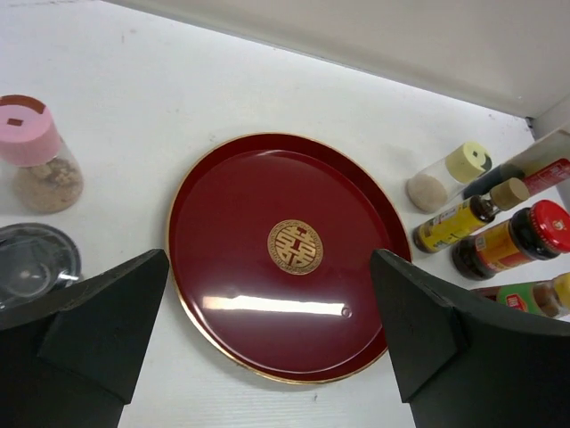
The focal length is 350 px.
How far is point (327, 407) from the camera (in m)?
0.35
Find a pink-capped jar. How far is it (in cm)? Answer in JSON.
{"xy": [40, 165], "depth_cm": 28.8}
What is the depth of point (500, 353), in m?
0.06
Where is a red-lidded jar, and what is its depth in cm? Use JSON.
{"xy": [537, 232], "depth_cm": 38.7}
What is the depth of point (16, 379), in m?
0.07
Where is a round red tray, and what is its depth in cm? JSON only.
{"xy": [278, 225], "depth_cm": 42.2}
